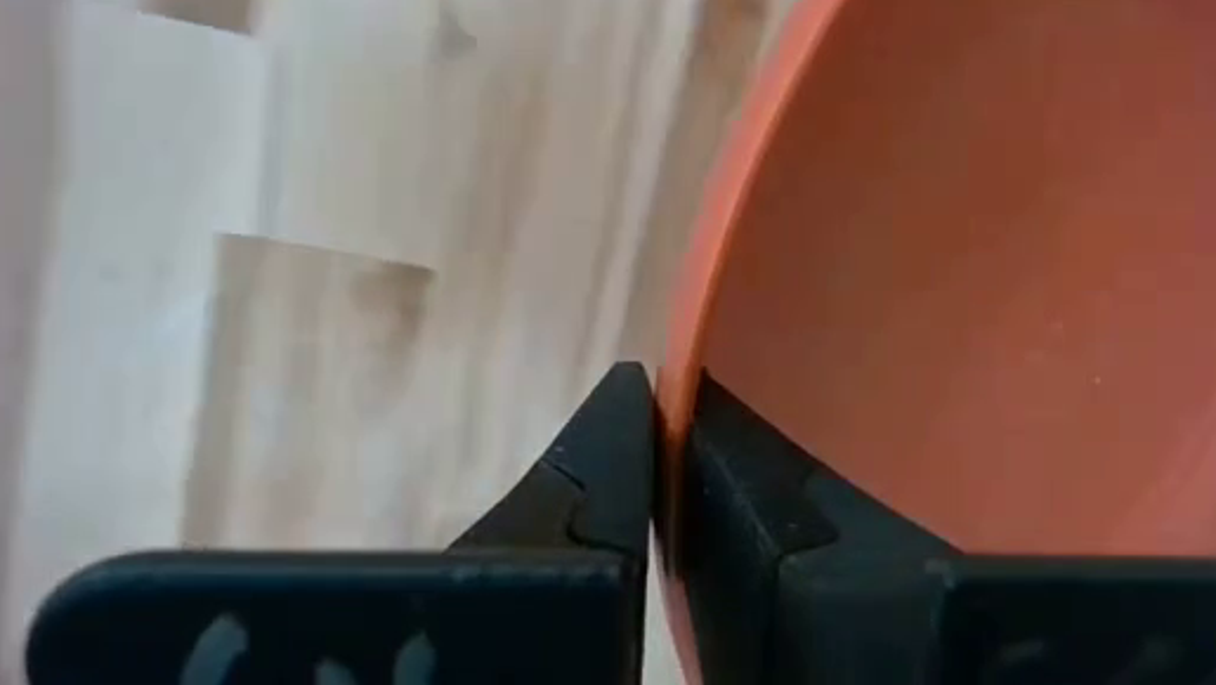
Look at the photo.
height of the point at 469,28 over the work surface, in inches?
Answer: 0.0 inches
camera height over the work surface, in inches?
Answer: 6.6 inches
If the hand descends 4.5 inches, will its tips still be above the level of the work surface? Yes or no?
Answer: No
